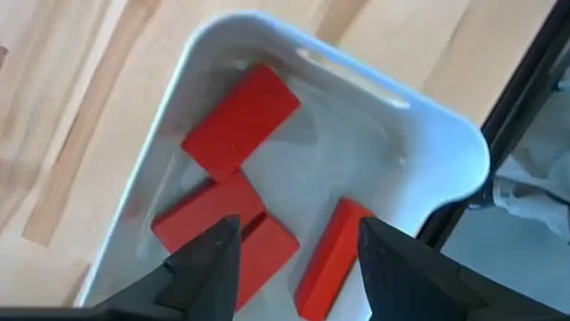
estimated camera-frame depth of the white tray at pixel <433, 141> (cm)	19.5
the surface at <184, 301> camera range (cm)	6.0
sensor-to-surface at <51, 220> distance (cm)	22.0
